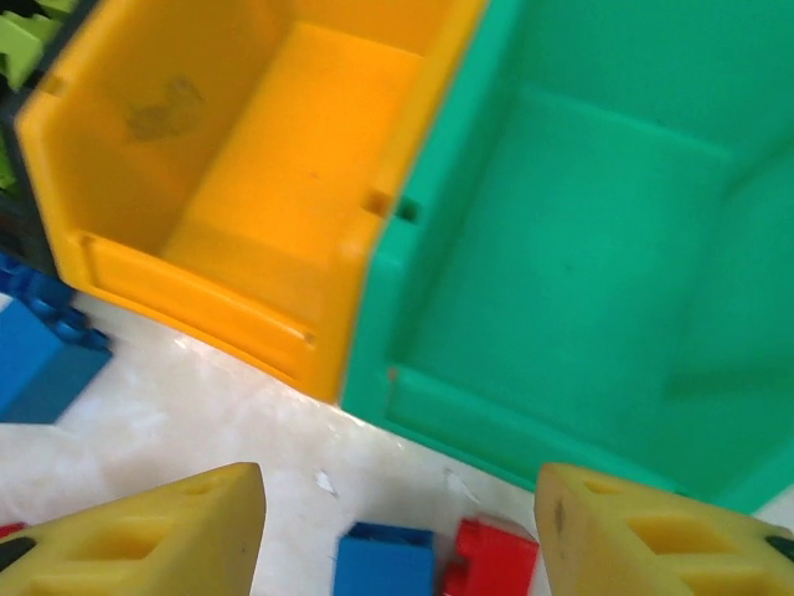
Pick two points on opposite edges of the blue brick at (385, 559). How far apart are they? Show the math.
Physical span ≈ 3.1 cm
Edge pixels: (338, 559), (434, 559)
Span in the image = 434 − 338 = 96 px
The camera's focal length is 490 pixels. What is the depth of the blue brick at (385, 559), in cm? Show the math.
Depth = focal length × physical span / span in the image = 490 × 3.1 / 96 = 15.8 cm
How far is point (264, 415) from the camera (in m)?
0.20
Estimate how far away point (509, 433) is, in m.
0.15
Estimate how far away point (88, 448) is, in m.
0.20
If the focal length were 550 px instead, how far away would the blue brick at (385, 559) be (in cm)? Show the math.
Depth = focal length × physical span / span in the image = 550 × 3.1 / 96 = 17.8 cm
